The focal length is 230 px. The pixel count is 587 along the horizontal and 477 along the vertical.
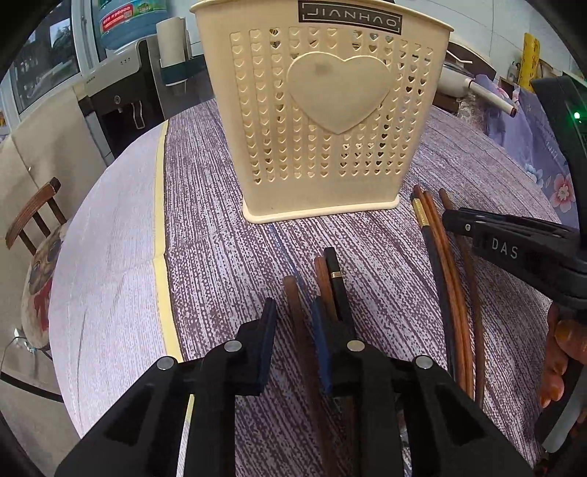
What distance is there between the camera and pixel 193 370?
6.5 centimetres

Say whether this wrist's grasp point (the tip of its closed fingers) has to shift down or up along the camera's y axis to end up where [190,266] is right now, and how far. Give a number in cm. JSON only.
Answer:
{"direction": "up", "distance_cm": 2.0}

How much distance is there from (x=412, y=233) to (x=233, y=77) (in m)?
0.16

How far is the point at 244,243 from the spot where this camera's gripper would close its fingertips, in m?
0.06

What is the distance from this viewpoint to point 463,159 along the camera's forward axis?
23.8 centimetres

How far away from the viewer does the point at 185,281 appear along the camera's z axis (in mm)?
141

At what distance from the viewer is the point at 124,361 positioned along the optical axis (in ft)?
0.34

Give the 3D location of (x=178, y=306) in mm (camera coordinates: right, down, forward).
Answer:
(-75, 39, 129)

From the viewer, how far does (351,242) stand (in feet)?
0.52

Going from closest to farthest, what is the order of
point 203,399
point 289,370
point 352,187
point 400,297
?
point 203,399, point 289,370, point 400,297, point 352,187

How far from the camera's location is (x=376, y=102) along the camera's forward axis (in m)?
0.10

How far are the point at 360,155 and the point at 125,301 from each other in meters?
0.20

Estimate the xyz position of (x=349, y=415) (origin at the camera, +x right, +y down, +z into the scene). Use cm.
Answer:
(2.8, 8.7, 9.0)

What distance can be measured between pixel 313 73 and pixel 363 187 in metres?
0.09

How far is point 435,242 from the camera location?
0.489 feet

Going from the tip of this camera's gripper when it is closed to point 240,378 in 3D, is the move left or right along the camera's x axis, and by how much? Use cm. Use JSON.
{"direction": "left", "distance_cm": 1.7}

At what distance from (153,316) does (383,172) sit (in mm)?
189

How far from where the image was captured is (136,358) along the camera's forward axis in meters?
0.11

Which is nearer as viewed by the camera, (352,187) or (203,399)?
(203,399)

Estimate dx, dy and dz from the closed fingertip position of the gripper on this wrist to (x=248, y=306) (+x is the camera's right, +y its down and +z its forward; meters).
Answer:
(-0.027, 0.001, 0.000)

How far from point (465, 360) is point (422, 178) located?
181mm

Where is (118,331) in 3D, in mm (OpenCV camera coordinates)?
(-125, 61, 116)

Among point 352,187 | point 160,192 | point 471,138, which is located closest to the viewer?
point 352,187

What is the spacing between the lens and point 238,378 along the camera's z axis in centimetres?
6.2

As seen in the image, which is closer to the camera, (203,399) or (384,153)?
(203,399)

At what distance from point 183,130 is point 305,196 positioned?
0.920 ft
